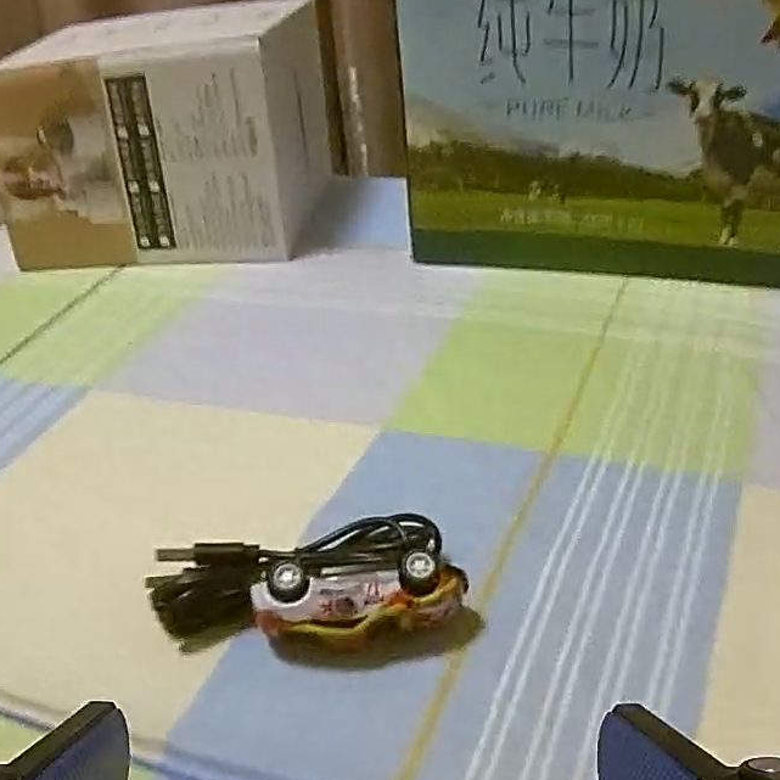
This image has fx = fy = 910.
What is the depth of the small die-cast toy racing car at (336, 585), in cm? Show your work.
True span ≈ 9.3 cm
Edge pixels: (158, 614), (455, 567)
Apparent span = sqrt((455 - 158)^2 + (614 - 567)^2) = 301 px
Depth = focal length * true span / apparent span = 910 * 9.3 / 301 = 28.1 cm
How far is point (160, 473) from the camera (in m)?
0.36
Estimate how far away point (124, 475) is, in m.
0.36
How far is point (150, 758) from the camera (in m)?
0.25
